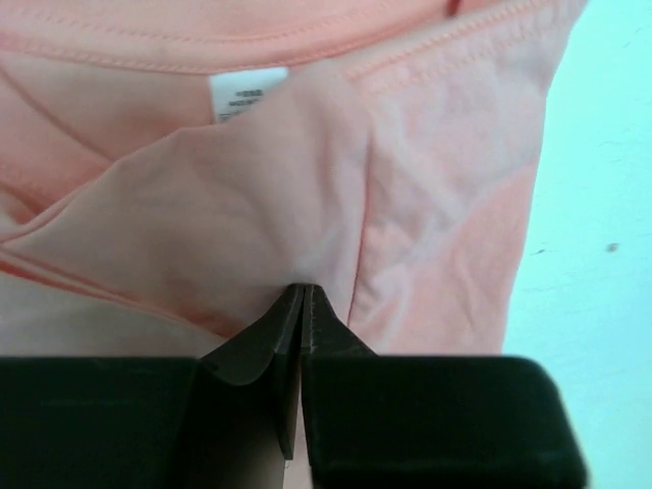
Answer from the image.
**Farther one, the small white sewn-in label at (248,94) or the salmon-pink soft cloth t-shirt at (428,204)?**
The salmon-pink soft cloth t-shirt.

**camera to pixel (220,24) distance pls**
12 cm.

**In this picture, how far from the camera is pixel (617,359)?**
26 cm.

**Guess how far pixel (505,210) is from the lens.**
18 cm.

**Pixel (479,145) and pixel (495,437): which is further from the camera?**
Pixel (479,145).

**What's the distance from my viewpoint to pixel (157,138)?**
12 cm.

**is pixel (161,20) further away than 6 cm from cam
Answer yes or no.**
Yes.

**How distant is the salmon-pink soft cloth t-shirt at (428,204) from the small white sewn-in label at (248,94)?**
8 cm.

